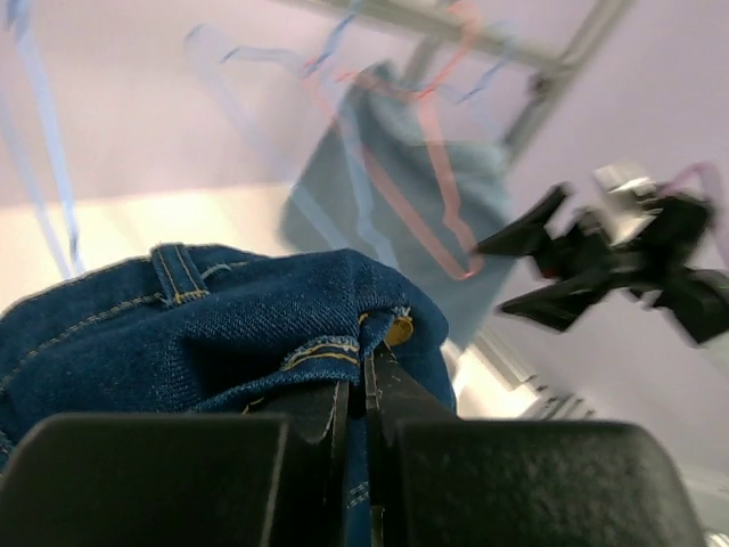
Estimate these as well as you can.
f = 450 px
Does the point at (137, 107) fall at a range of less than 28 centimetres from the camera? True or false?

false

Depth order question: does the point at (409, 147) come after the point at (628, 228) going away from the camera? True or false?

true

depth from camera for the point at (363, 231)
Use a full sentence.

From where the picture was taken, the point at (363, 231) is about 76.4 centimetres away.

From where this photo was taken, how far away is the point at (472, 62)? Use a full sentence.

The estimated depth of the point at (472, 62) from the camera is 87.7 centimetres.

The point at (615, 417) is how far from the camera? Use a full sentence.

The point at (615, 417) is at a depth of 88.3 centimetres.

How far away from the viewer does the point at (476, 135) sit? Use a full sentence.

The depth of the point at (476, 135) is 88.8 centimetres.

